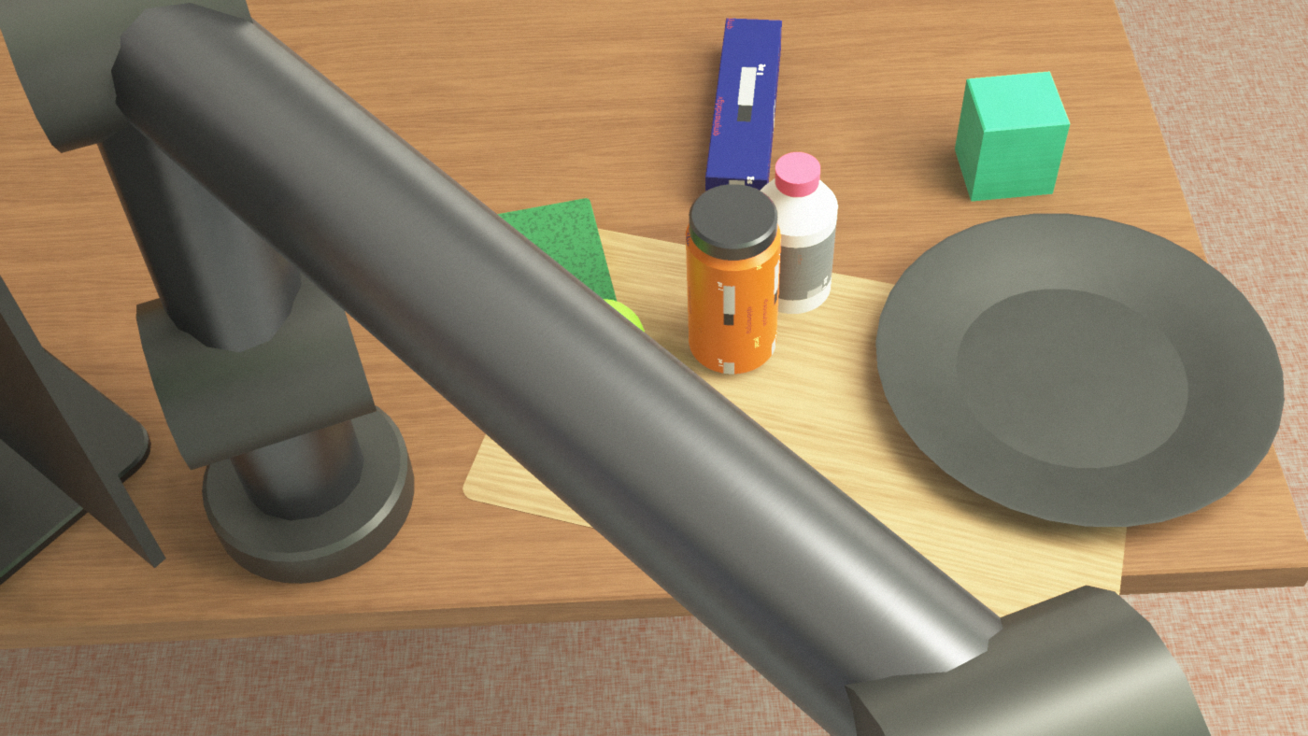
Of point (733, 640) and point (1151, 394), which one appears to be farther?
point (1151, 394)

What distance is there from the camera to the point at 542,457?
606 millimetres

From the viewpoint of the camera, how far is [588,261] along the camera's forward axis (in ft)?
3.480

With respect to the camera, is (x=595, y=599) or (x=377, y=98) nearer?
(x=595, y=599)

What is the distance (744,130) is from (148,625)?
0.557 meters

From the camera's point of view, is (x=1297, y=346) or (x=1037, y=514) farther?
(x=1297, y=346)

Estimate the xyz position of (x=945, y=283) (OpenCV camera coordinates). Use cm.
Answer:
(20.8, -6.0, 104.9)

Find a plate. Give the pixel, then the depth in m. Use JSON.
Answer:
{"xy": [1080, 370], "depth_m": 1.010}

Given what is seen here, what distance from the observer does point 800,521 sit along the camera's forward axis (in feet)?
1.858

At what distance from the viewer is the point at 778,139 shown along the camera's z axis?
1.168m

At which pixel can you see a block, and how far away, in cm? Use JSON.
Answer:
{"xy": [1011, 135], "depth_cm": 106.6}

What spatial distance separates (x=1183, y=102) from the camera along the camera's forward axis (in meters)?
2.379

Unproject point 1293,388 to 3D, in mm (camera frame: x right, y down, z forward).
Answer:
(880, 28, 2021)

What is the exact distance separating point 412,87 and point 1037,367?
56.2 cm

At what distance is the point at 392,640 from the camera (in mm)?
1835

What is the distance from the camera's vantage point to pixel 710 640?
1818mm

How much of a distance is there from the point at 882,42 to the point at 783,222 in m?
0.320

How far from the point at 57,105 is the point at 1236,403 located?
74.1 centimetres

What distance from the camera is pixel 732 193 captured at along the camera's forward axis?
946 mm
